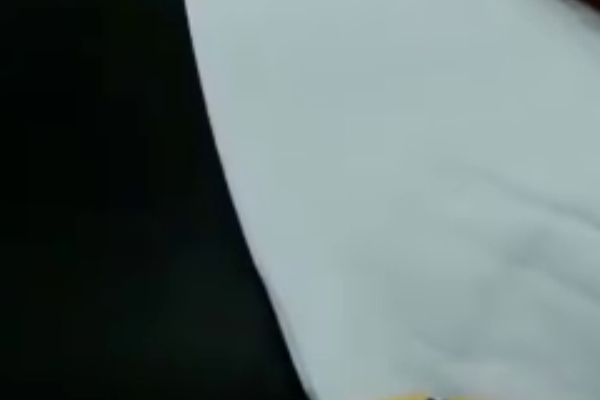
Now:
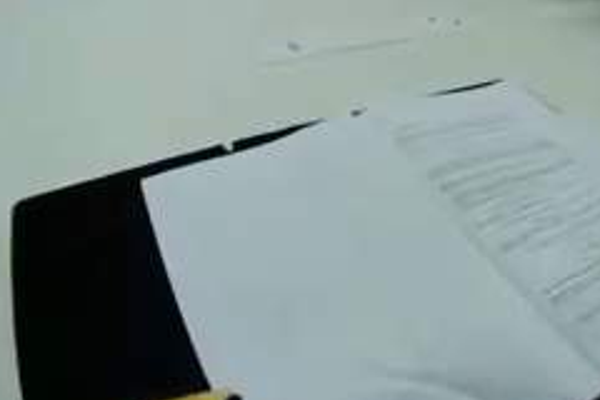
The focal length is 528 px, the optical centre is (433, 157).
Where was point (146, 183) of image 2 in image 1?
out of view
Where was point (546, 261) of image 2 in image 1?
out of view
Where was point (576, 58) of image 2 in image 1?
out of view
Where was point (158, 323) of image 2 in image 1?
[158, 74]
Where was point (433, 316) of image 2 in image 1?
[574, 137]
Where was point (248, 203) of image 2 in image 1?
out of view
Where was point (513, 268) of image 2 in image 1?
out of view
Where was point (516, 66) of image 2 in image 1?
out of view
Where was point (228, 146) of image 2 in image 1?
out of view
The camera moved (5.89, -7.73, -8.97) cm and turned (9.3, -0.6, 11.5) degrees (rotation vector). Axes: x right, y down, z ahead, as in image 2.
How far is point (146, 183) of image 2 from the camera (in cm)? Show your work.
Same point in image 1: out of view, so can't triangulate
Depth by eye ≈ 35.2 cm
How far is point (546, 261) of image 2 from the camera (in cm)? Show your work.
Same point in image 1: out of view, so can't triangulate
Depth by eye ≈ 33.9 cm
